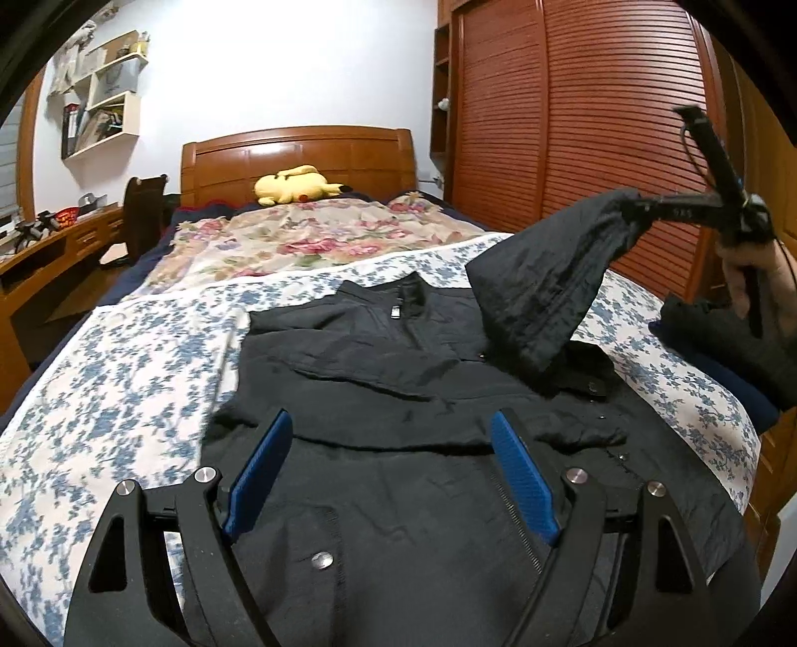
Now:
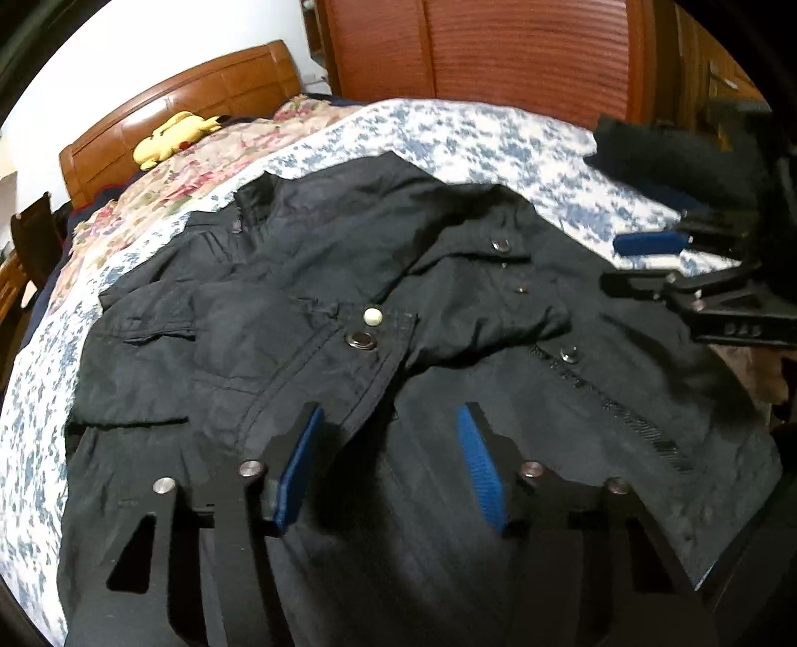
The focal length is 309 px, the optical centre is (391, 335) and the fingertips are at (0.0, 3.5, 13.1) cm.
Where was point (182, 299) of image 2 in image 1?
[368, 359]
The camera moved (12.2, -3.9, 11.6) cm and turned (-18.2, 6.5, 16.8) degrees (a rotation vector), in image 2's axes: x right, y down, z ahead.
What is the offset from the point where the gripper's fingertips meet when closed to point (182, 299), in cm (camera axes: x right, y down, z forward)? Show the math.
Match in image 1: (368, 359)
Lens distortion: too large to triangulate
Depth by eye ≈ 24.6 cm
Right of the camera ≈ -20.2 cm
Down from the camera ≈ -3.5 cm
Offset = (right, down, depth) - fingertips = (-20.2, -3.5, 24.6) - (0.0, 3.5, 13.1) = (-20.2, -7.0, 11.5) cm
Between the fingers? no
